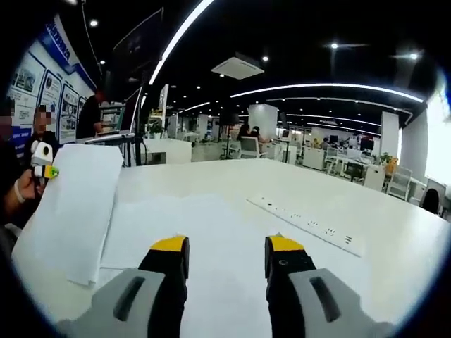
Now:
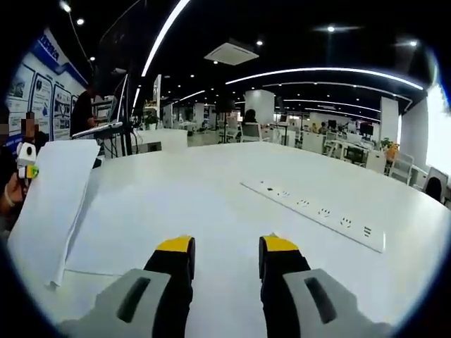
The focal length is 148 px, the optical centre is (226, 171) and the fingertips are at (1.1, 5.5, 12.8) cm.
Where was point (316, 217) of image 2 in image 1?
[306, 228]
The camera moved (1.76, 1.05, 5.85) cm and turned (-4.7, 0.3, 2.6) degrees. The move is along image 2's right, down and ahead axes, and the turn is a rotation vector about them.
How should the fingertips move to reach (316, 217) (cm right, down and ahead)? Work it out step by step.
In image 1: (306, 228)
Lens distortion: large, but it has little effect on this depth
With the camera's turn undone = (306, 228) rotated by (4.7, -0.3, -2.6) degrees = (305, 211)
Parallax in x = 305 - 316 = -11 px
Pixels from centre = 305 - 226 = 79 px
Depth = (focal length · move right - pixels from centre · move ahead) / parallax = (148 · 1.76 - 79 · 5.85) / (-11) = (260.48 - 462.15) / (-11) = -201.67 / (-11) = 18.3 cm
Right of the camera ≈ 13.4 cm
Down from the camera ≈ 7.0 cm
Offset = (right, down, depth) - fingertips = (13.4, 7.0, 18.3) - (1.1, 5.5, 12.8) = (12.3, 1.5, 5.5) cm
Is that point where the fingertips would close? no
